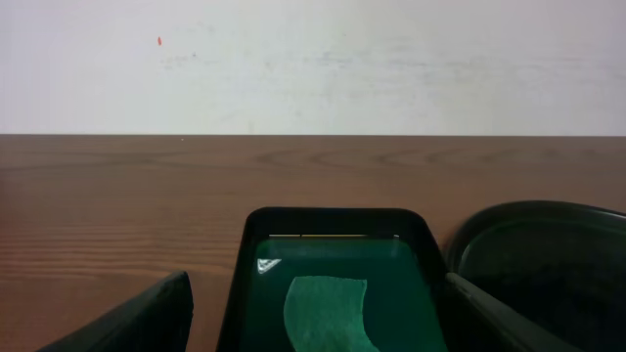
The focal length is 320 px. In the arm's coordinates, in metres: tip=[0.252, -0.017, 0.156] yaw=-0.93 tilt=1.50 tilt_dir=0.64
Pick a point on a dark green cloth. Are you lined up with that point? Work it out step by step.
Dark green cloth: at (323, 313)
Spot straight below the gripper: below the picture
Gap right in the picture: about 0.013 m
Gap up in the picture: about 0.096 m
Picture right, in the arm's axes = (cos(yaw), sin(yaw)) = (cos(-0.93), sin(-0.93)) = (0.598, -0.802)
Picture up, in the arm's axes = (-sin(yaw), cos(yaw)) = (0.802, 0.598)
Move = gap right * picture right + gap up * picture up = 0.013 * (0.598, -0.802) + 0.096 * (0.802, 0.598) = (0.085, 0.047) m
Target = tip + move = (0.252, -0.017) + (0.085, 0.047) = (0.337, 0.030) m
Length of the move = sqrt(0.085^2 + 0.047^2) = 0.097 m
Lined up (within 0.02 m)? 0.097 >= 0.02, so no
